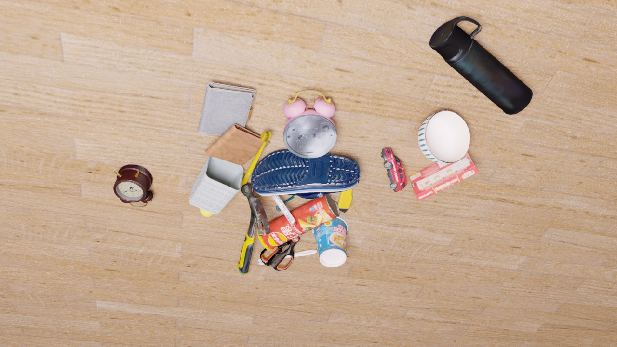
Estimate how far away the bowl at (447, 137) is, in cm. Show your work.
Edges: (443, 110), (443, 163)
Actual span across the line of sight: about 11.7 cm
Apparent span = 163 - 110 = 53 px
Focal length: about 440 px
Distance from the camera = focal length * actual span / apparent span = 440 * 11.7 / 53 = 97.1 cm
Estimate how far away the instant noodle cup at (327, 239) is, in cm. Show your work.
Edges: (335, 218), (335, 267)
Actual span across the line of sight: about 13.0 cm
Apparent span = 267 - 218 = 49 px
Distance from the camera = focal length * actual span / apparent span = 440 * 13.0 / 49 = 116.7 cm
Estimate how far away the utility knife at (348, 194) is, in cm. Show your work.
Edges: (355, 158), (342, 211)
Actual span across the line of sight: about 13.8 cm
Apparent span = sqrt((355 - 342)^2 + (211 - 158)^2) = 55 px
Distance from the camera = focal length * actual span / apparent span = 440 * 13.8 / 55 = 110.4 cm
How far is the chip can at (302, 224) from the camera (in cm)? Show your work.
Edges: (259, 241), (336, 202)
Actual span across the line of sight: about 22.2 cm
Apparent span = sqrt((336 - 259)^2 + (241 - 202)^2) = 86 px
Distance from the camera = focal length * actual span / apparent span = 440 * 22.2 / 86 = 113.6 cm
